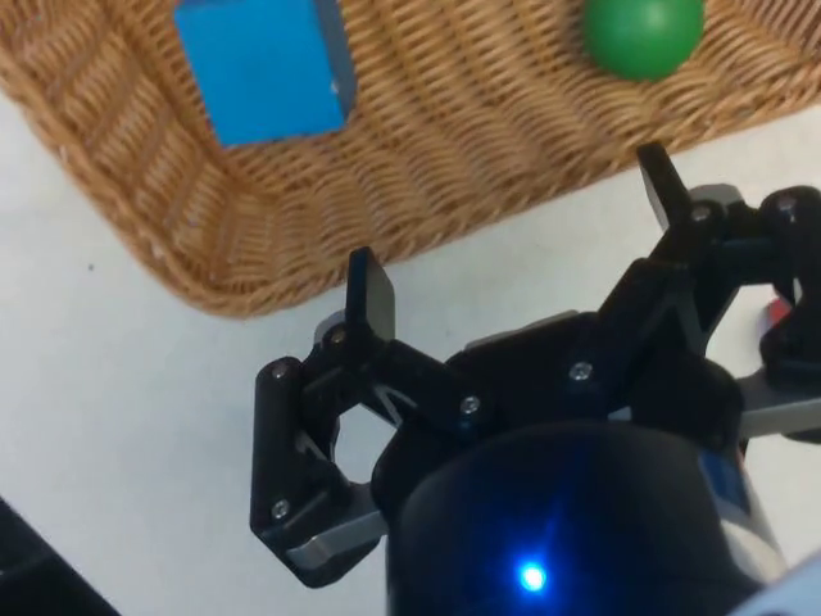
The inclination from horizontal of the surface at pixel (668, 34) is 10 degrees.
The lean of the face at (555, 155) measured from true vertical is 19 degrees.
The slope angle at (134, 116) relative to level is 73 degrees.
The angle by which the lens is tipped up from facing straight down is 35 degrees.
